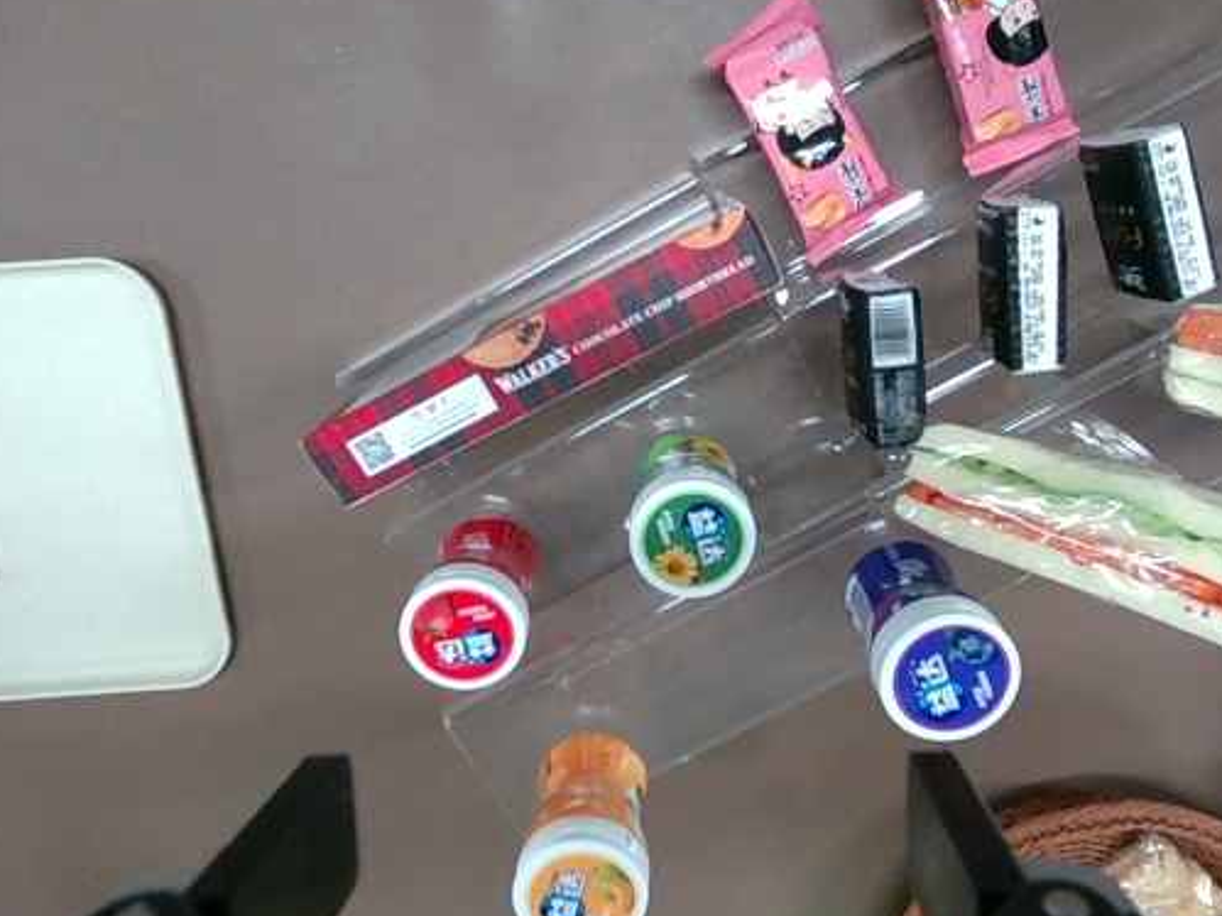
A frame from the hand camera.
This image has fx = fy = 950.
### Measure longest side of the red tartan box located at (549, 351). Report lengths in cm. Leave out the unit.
23.8

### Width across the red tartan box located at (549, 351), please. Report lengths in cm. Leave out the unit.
4.1

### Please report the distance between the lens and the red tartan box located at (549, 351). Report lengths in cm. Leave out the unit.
44.1

